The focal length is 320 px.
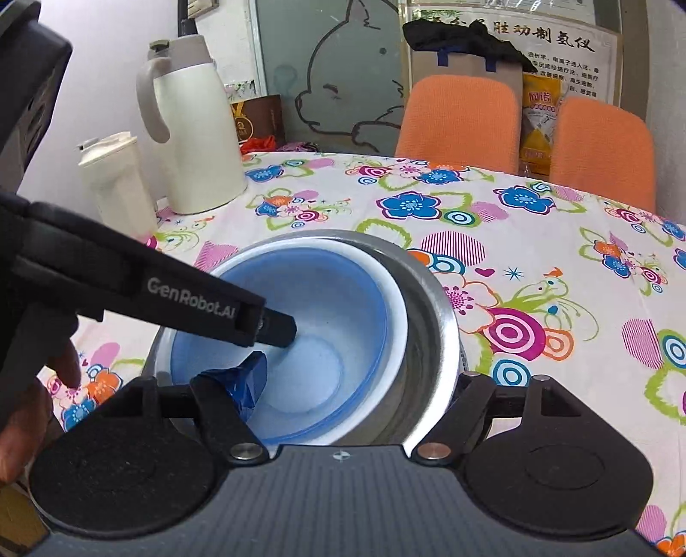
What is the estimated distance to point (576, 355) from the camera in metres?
0.178

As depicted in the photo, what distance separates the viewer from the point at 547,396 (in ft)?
0.250

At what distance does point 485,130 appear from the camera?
74.8 centimetres

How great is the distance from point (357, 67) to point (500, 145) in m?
0.926

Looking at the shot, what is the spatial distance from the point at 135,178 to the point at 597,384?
500 millimetres

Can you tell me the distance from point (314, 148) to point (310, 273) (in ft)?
5.050

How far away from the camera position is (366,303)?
13.8 cm

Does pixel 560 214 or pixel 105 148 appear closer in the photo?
pixel 105 148

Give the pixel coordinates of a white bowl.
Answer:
[397, 309]

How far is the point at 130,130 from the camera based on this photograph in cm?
48.8

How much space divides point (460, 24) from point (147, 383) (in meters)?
1.464

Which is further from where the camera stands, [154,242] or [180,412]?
[154,242]

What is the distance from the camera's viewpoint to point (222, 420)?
66 millimetres

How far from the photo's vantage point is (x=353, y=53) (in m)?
1.243

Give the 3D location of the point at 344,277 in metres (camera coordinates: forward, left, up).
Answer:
(0.146, 0.000, 0.002)

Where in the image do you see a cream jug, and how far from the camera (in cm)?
[193, 129], 34.9 cm

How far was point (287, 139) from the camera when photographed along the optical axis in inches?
66.78

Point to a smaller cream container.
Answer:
[116, 184]

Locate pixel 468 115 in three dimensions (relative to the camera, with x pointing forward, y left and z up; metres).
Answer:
(0.762, -0.351, 0.461)
